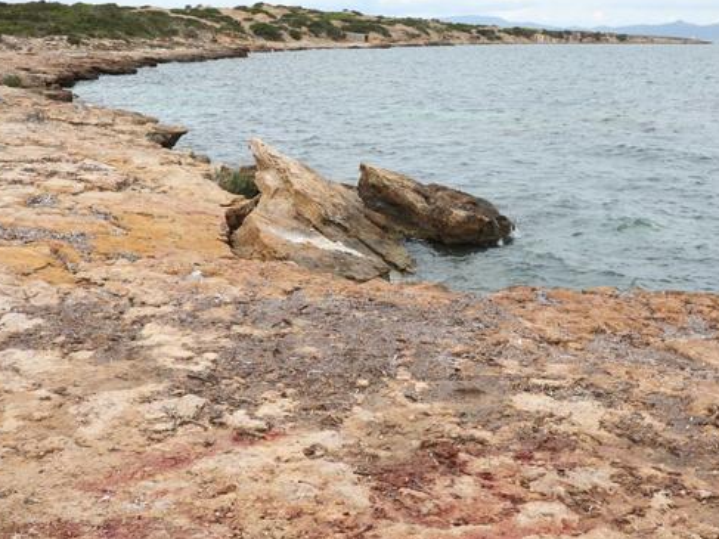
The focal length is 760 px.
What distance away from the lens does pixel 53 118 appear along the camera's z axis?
25.8 metres

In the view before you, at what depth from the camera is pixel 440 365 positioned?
8568mm

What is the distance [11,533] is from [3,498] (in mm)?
521

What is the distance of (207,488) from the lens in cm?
600

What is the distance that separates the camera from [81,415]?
279 inches

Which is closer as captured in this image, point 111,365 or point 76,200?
point 111,365

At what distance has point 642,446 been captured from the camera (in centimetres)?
690

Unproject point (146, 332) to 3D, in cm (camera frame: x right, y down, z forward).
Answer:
(-247, 75, 910)

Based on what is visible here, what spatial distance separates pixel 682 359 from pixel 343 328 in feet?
13.8

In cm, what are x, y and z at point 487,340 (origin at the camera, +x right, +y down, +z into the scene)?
(161, 89, 939)

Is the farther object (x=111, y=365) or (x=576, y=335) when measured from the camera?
(x=576, y=335)

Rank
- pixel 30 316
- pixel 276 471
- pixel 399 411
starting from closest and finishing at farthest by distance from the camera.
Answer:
pixel 276 471
pixel 399 411
pixel 30 316

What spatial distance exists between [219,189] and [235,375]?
10.4 metres

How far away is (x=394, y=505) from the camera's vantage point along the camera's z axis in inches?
231

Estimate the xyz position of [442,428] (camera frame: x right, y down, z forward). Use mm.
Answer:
(783, 1505, 7105)

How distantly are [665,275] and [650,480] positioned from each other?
1200 cm

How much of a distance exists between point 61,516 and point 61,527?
0.16 meters

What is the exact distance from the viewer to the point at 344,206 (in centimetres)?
1740

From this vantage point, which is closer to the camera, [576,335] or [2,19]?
[576,335]

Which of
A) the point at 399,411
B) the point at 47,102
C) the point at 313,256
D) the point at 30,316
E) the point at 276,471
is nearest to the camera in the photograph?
the point at 276,471

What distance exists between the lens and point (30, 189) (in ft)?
49.9

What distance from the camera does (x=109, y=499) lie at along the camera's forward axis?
5.79 metres

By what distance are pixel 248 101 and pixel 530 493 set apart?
44799mm
